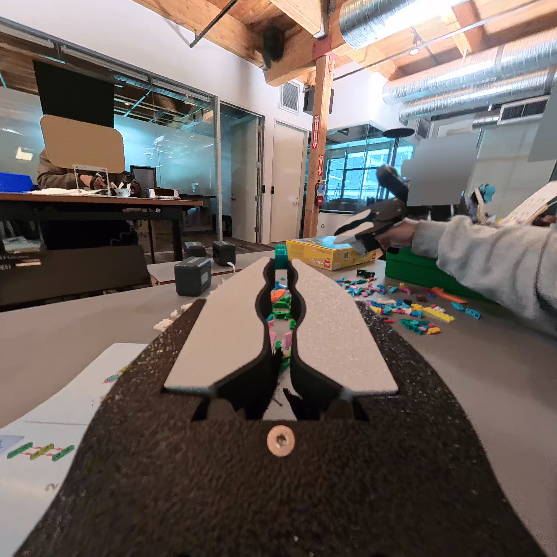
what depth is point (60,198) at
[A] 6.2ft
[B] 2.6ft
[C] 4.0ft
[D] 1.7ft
[C] 4.0ft
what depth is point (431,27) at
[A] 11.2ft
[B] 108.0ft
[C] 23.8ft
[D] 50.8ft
[A] 11.2ft
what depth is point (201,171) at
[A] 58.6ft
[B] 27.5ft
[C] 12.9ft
[C] 12.9ft
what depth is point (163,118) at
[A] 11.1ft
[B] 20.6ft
[A] 11.1ft
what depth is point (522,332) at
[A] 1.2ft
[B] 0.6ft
[A] 1.2ft
